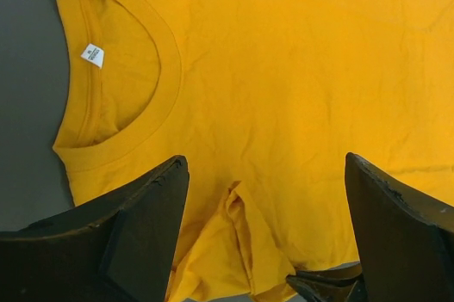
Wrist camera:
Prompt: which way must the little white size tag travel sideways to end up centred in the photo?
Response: right

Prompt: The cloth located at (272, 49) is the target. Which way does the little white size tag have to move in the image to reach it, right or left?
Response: right

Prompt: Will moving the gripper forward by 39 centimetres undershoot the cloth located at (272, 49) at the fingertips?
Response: no

